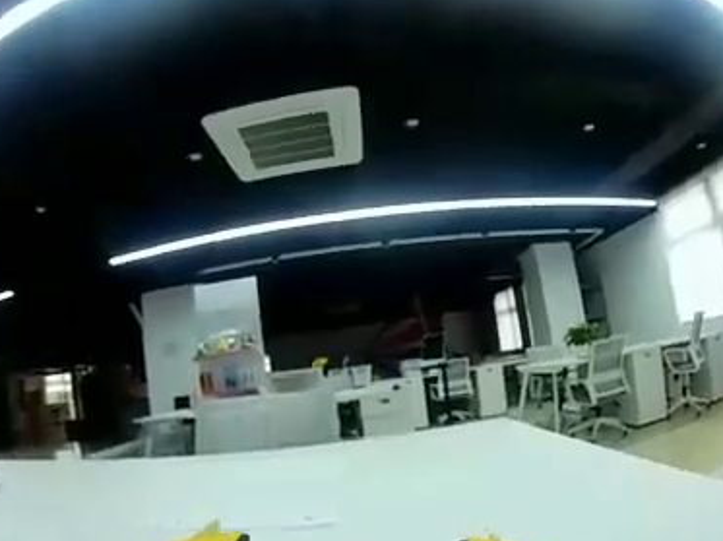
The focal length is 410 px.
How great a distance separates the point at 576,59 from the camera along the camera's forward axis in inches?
83.88

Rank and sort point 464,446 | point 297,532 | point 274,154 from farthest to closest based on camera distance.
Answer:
point 274,154 > point 464,446 > point 297,532

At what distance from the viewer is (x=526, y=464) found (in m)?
0.568

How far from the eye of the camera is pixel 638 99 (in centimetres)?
245.7

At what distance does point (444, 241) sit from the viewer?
555.3 cm

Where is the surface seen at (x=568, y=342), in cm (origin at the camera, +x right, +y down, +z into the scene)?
(235.2, 72.3, 416.3)

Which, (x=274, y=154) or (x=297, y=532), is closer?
(x=297, y=532)

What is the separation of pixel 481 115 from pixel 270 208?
2090 millimetres

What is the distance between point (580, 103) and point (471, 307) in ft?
10.812

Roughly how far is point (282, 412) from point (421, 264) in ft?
14.689

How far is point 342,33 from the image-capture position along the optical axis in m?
1.950

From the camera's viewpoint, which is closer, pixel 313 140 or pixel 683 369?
pixel 313 140

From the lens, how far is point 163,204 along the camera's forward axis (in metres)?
3.295

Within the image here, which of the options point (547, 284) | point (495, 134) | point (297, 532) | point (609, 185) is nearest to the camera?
point (297, 532)

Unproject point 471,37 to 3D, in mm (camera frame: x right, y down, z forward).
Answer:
(623, -1366, 2025)

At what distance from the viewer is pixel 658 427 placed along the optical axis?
9.163 ft

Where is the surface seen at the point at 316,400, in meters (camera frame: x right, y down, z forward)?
(-0.131, 0.379, 1.152)

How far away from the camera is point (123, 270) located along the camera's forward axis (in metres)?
4.522

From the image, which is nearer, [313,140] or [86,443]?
[313,140]

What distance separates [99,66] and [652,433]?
474.0cm

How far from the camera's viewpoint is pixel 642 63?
205.4cm

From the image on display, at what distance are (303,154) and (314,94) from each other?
0.665 m

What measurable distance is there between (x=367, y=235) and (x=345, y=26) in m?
3.170
